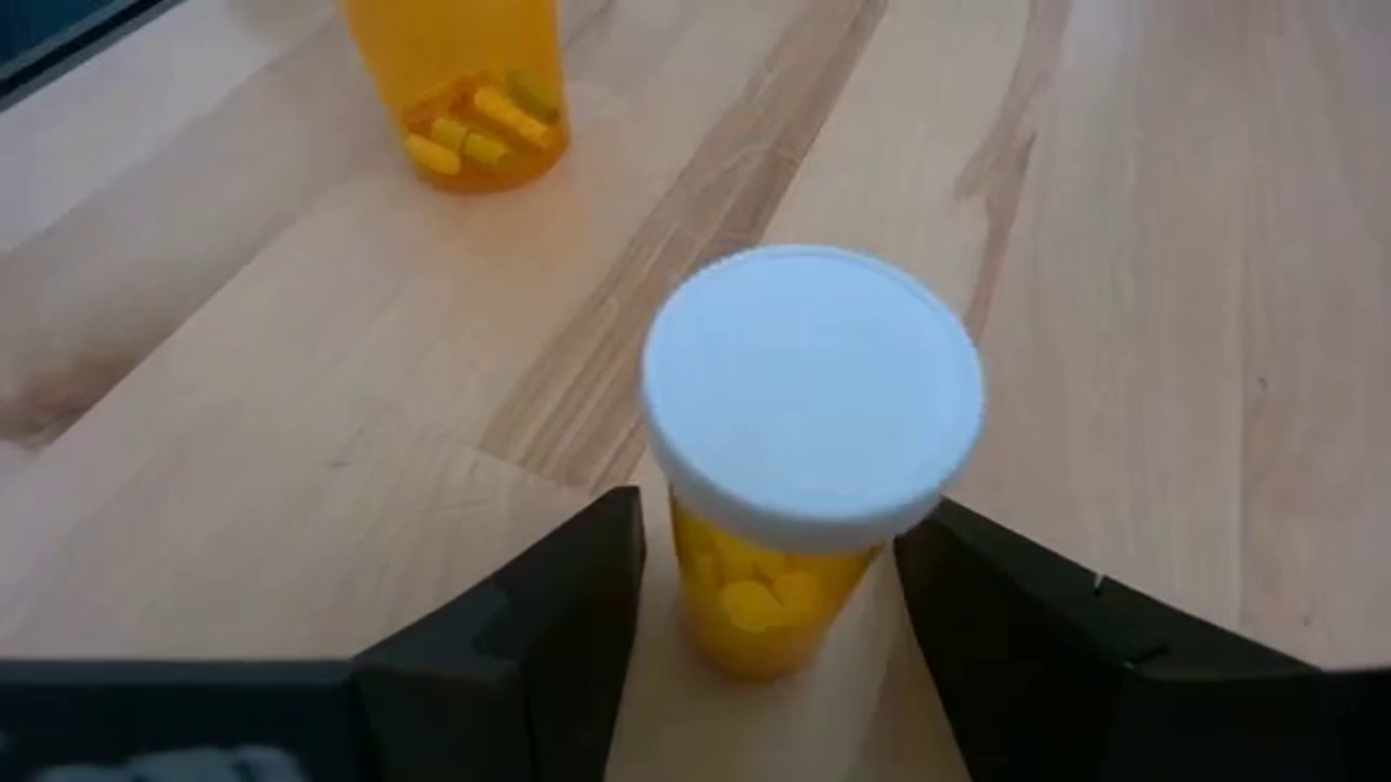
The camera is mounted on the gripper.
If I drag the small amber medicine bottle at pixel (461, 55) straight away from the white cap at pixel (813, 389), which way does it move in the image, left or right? left
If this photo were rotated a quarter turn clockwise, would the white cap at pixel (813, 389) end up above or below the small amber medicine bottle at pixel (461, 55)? below
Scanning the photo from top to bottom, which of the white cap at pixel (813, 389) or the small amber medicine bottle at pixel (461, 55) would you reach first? the small amber medicine bottle
